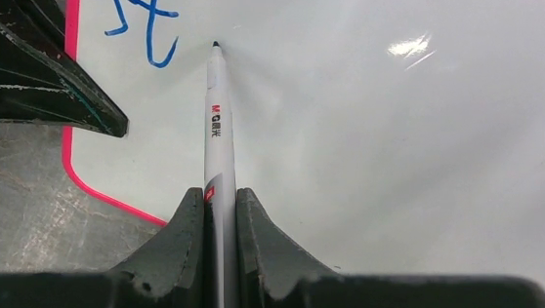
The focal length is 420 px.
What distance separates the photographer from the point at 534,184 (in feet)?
0.66

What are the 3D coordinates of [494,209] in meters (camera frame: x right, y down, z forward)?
(0.106, 0.026, 0.214)

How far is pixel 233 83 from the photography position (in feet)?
0.65

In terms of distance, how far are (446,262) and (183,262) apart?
0.20 m

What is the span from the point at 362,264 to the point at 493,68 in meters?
0.14

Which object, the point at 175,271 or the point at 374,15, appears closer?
the point at 175,271

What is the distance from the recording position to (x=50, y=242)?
0.934 feet

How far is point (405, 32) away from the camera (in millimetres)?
168

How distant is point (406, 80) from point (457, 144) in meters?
0.04

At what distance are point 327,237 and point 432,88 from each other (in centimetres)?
10.9

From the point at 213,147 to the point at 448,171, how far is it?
4.68 inches

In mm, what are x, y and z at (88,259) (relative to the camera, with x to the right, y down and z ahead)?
(-131, 76, 288)

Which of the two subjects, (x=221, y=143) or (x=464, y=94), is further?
(x=464, y=94)

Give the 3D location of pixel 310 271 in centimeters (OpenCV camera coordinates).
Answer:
(0.7, 2.2, 7.9)

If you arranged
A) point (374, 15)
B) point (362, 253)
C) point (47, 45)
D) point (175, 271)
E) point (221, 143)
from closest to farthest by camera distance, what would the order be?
point (175, 271) → point (221, 143) → point (374, 15) → point (47, 45) → point (362, 253)

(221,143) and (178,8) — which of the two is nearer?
(221,143)

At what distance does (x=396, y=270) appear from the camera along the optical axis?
0.842ft

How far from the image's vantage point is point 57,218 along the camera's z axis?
287mm

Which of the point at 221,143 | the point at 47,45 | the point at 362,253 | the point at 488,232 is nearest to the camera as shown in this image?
the point at 221,143

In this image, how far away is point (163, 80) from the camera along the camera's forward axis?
205mm

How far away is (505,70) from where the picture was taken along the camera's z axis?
17.0 centimetres

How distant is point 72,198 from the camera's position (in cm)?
29.0

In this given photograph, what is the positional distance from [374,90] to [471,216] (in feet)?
0.28
